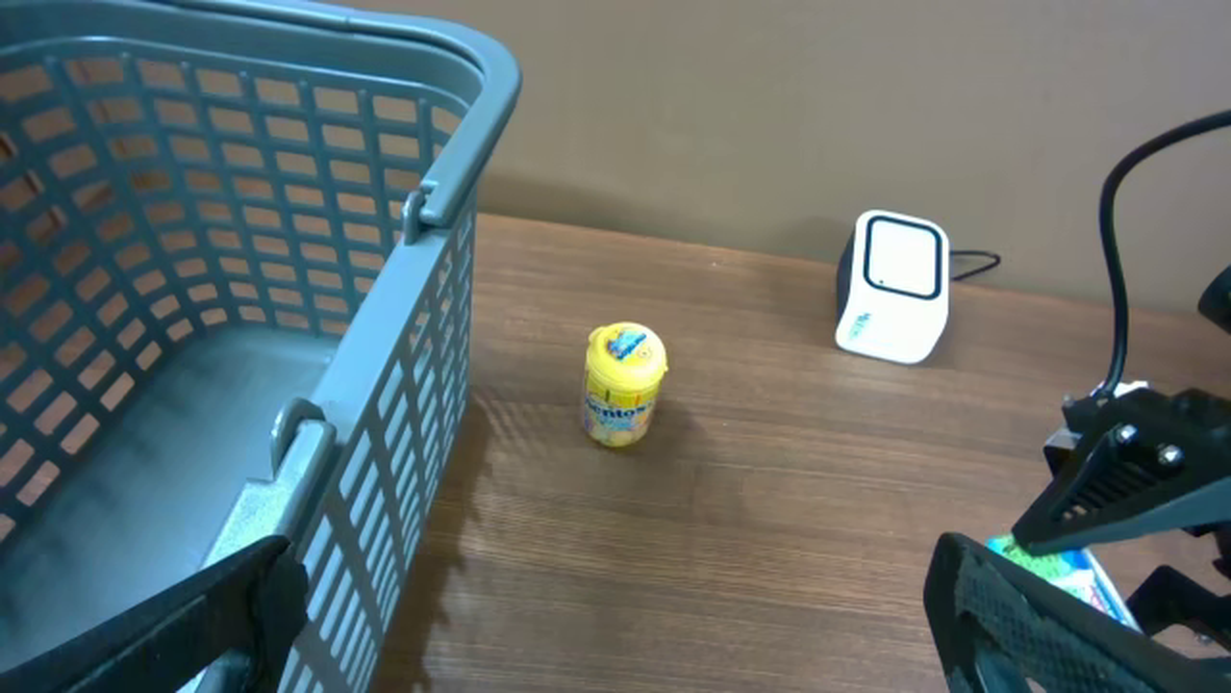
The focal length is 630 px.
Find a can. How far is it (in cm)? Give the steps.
Position in the image: (626, 355)
Edge pixels: (585, 380), (658, 388)
Span in pixels = √((658 - 585)² + (388 - 380)²) = 73 px
Real span ≈ 5.2 cm
Distance from the camera = focal length × real span / span in pixels = 630 × 5.2 / 73 = 44.9 cm
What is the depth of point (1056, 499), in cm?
26.2
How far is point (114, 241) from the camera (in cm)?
40.3
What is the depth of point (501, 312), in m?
0.58
